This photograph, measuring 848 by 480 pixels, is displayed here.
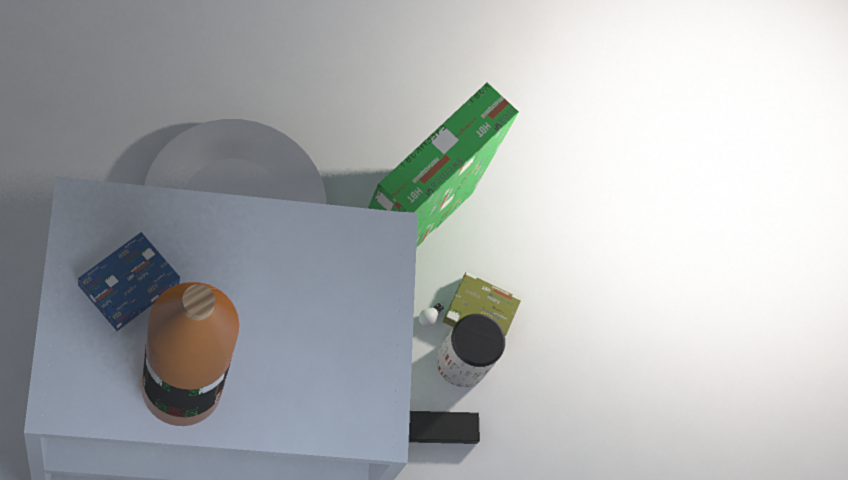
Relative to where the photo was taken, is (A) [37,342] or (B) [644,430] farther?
(B) [644,430]

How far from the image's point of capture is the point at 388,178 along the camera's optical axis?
206.2 centimetres

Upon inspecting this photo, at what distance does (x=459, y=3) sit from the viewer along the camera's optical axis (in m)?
2.497

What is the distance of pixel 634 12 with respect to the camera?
8.361 ft

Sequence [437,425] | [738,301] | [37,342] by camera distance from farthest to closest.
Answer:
[738,301]
[437,425]
[37,342]

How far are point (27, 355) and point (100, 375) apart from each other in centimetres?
41.5

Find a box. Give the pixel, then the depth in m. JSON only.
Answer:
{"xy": [128, 281], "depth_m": 1.827}

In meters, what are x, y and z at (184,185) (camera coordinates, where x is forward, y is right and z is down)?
(2.311, -0.333, -0.076)

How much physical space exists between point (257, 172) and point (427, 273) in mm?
278

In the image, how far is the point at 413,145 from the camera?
2.402m

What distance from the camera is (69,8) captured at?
7.796 ft

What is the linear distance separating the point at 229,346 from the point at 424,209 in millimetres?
556

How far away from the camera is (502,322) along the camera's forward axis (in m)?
2.304

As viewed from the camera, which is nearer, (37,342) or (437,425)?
(37,342)

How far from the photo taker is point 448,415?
88.63 inches

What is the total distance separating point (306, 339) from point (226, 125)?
560mm

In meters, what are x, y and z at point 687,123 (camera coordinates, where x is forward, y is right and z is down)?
(2.498, 0.396, -0.175)

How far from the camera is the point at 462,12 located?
2493 mm
